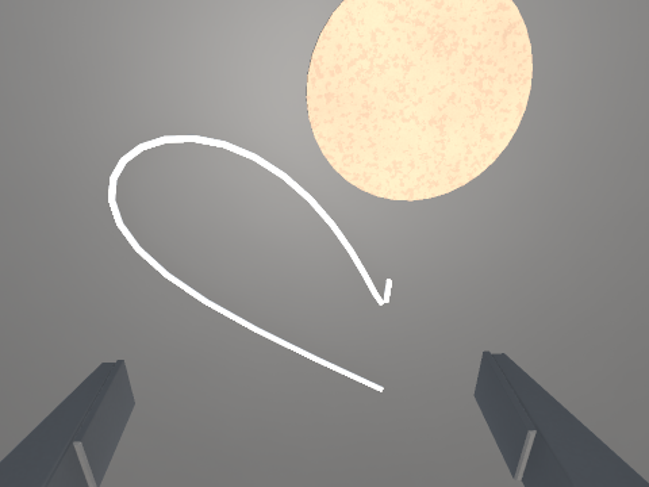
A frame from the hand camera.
Give me the depth of the coaster at pixel [418, 92]. In cm, please. 20.1 cm
Give me the depth of the point at [33, 363]. In cm, please. 24.7 cm
Give me the depth of the point at [115, 54]. In cm, please. 18.6 cm
Give me the depth of the point at [590, 322]. In cm, please. 27.1 cm
Give me the depth of the point at [127, 161]. In cm, please. 20.3 cm
Give me the depth of the point at [365, 161]. In cm, please. 21.2 cm
